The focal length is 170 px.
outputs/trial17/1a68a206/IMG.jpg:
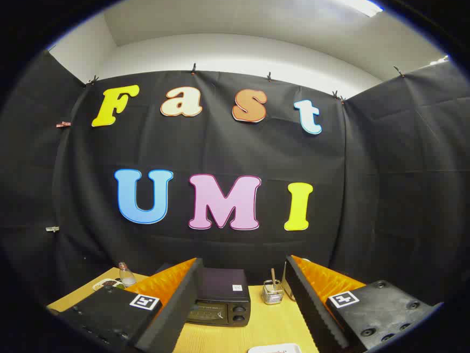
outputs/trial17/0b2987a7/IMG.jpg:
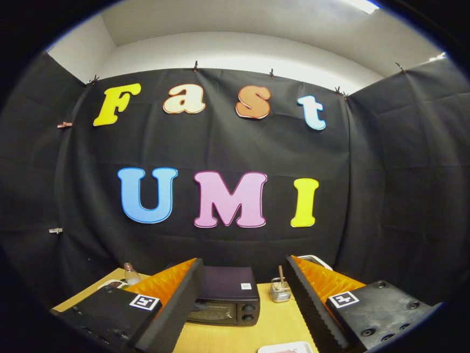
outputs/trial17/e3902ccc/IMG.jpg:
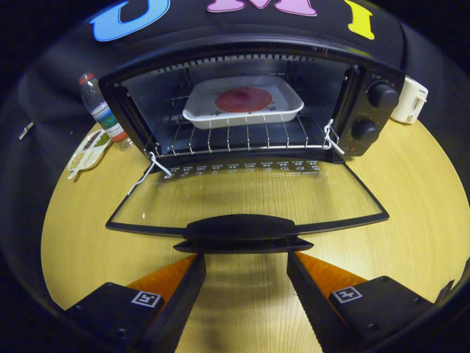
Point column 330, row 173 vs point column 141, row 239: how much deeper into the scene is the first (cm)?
Depth difference is 3.4 cm.

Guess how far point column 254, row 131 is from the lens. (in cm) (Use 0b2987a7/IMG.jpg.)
Close to 88.6 cm.

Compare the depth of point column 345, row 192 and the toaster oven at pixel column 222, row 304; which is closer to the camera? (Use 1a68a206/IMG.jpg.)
It's the toaster oven at pixel column 222, row 304.

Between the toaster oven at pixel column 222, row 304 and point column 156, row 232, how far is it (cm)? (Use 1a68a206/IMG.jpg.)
Around 57.0 cm, point to point.

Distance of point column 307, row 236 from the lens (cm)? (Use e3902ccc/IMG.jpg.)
17.8 cm or so.

